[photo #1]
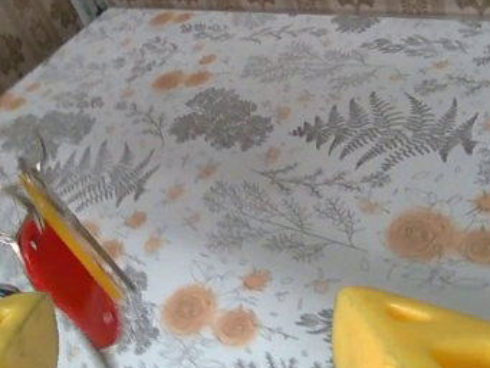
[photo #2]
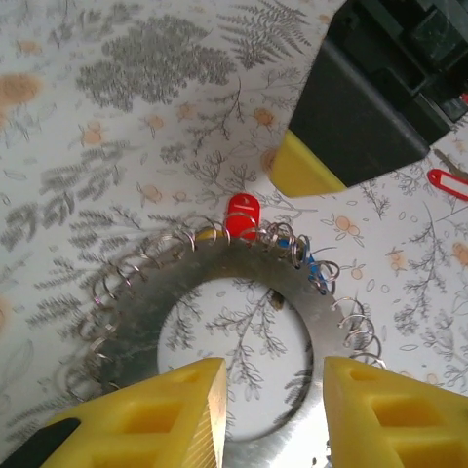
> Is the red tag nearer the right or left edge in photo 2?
right
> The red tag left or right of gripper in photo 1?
left
